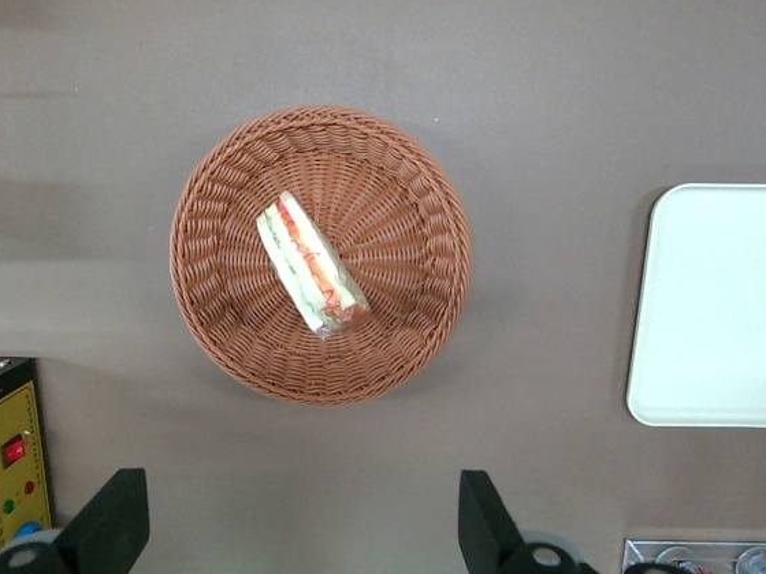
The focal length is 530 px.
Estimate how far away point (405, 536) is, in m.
0.640
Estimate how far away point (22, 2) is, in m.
0.522
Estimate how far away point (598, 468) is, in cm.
61.4
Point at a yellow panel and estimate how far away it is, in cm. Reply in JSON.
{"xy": [8, 465], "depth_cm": 55.3}
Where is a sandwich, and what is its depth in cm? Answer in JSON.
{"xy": [312, 265], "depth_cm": 47.6}
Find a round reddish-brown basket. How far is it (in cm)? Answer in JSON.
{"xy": [234, 315], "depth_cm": 56.9}
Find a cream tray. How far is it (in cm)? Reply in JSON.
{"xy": [713, 308], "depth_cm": 56.8}
